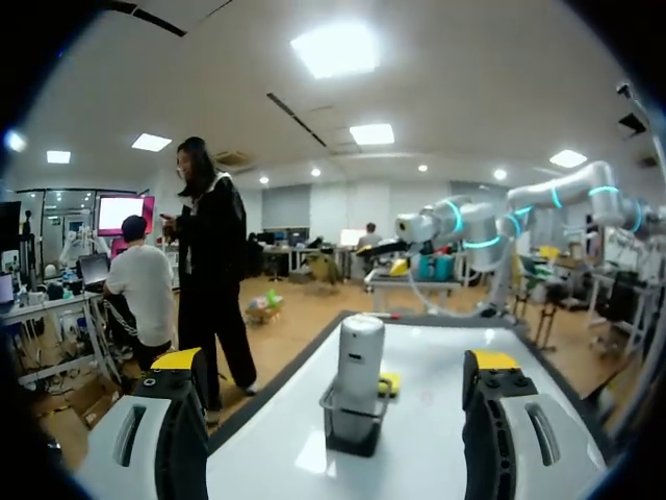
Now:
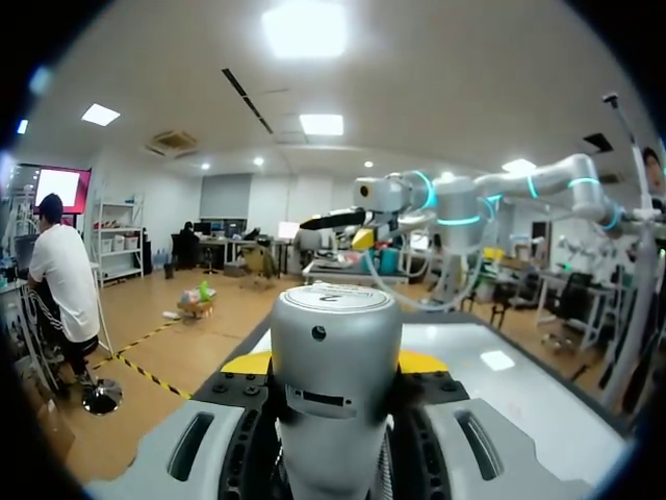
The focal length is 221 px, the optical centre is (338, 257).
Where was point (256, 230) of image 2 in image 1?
[319, 239]
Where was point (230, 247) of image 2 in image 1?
[294, 255]
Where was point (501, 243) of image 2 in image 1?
[555, 240]
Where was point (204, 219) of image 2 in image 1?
[267, 229]
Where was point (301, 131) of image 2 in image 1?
[353, 142]
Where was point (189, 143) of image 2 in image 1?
[245, 160]
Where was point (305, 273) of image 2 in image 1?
[367, 281]
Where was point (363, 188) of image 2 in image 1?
[401, 224]
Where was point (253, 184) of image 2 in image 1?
[313, 194]
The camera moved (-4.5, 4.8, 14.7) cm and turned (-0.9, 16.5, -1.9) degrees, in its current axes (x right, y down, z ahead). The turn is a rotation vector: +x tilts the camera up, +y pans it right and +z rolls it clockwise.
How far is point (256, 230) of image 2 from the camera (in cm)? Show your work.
Match in image 1: (319, 239)
Lens distortion: small
Without the rotation = (319, 239) rotated by (0.9, -16.5, 1.9) degrees = (252, 232)
Shift in x = 252 - 256 = -4 px, too small to triangulate
Depth by eye: about 468.6 cm
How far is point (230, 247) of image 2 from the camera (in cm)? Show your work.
Match in image 1: (294, 255)
Lens distortion: too large to triangulate
Depth by eye: about 465.8 cm
